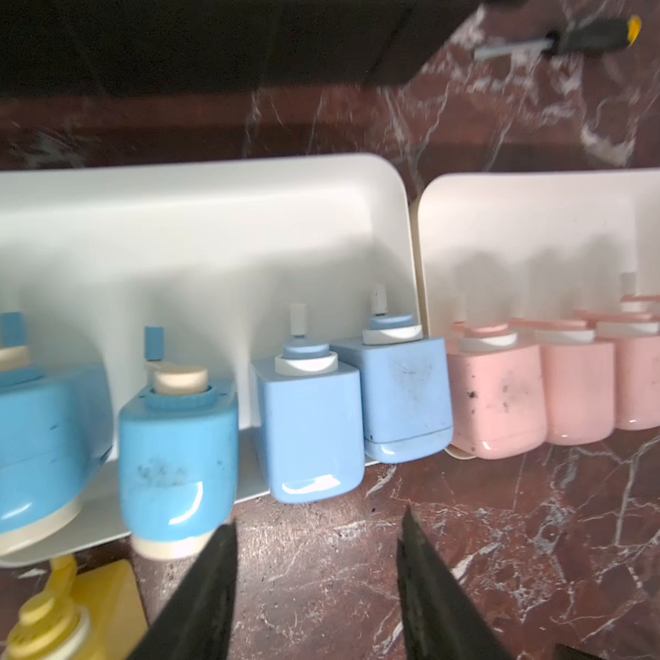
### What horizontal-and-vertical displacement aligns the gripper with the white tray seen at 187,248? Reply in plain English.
The horizontal and vertical correction to target the white tray seen at 187,248 is 86 mm to the left and 22 mm up.

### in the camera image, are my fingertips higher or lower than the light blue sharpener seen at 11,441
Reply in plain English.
In the camera image, the fingertips appear lower than the light blue sharpener seen at 11,441.

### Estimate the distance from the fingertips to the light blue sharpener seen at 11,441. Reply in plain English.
From the end effector fingertips to the light blue sharpener seen at 11,441 it is 138 mm.

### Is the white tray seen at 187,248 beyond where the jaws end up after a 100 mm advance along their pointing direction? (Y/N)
Y

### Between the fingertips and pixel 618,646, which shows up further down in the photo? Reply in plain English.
In the photo, pixel 618,646 appears further down.

